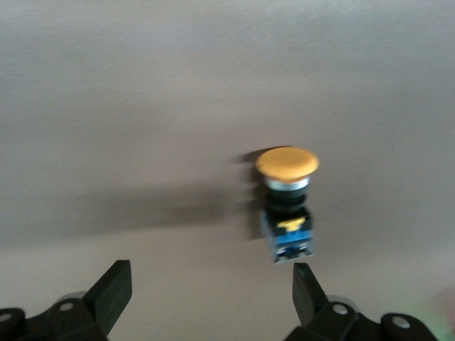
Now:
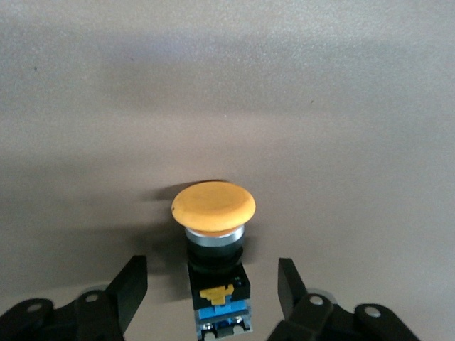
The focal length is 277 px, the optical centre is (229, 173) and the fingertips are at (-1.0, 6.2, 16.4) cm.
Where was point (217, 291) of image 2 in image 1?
[290, 222]
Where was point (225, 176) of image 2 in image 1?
[292, 142]
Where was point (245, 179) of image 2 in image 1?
[306, 144]
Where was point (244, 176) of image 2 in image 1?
[305, 142]
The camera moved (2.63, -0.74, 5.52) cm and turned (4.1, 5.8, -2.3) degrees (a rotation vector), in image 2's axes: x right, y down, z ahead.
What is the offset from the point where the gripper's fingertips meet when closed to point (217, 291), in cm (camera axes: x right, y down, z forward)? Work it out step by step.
In image 1: (290, 222)
Lens distortion: small
Corrected for the turn = (290, 222) rotated by (-4.1, -5.8, 2.3) degrees = (259, 244)
Disparity in y = 244 - 291 = -47 px
Pixels from centre = 244 - 173 = 71 px
Depth = (focal length * move down - pixels from centre * move ahead) / disparity = (277 * (-0.74) - 71 * 5.52) / (-47) = (-204.98 - 391.92) / (-47) = -596.9 / (-47) = 12.7 cm
Right of the camera = (x - centre x) * depth / focal length = (217 - 229) * 12.7 / 277 = -0.6 cm
Down from the camera = (y - centre y) * depth / focal length = (291 - 173) * 12.7 / 277 = 5.4 cm
From the fingertips = (right, down, depth) - fingertips = (-0.6, 5.4, 12.7) - (-1.0, 6.2, 16.4) = (0.4, -0.8, -3.7) cm
If I closed now, would that point be between the fingertips? maybe
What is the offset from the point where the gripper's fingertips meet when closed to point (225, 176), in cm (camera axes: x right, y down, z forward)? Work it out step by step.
In image 1: (292, 142)
Lens distortion: small
Corrected for the turn = (292, 142) rotated by (-4.1, -5.8, 2.3) degrees = (264, 164)
Disparity in x = 264 - 225 = 39 px
Pixels from centre = 264 - 229 = 35 px
Depth = (focal length * move right - pixels from centre * move ahead) / disparity = (277 * 2.63 - 35 * 5.52) / 39 = (728.51 - 193.2) / 39 = 535.31 / 39 = 13.7 cm
Right of the camera = (x - centre x) * depth / focal length = (225 - 229) * 13.7 / 277 = -0.2 cm
Down from the camera = (y - centre y) * depth / focal length = (176 - 173) * 13.7 / 277 = 0.1 cm
From the fingertips = (right, down, depth) - fingertips = (-0.2, 0.1, 13.7) - (-1.0, 6.2, 16.4) = (0.8, -6.1, -2.7) cm
If I closed now, would that point be between the fingertips? no
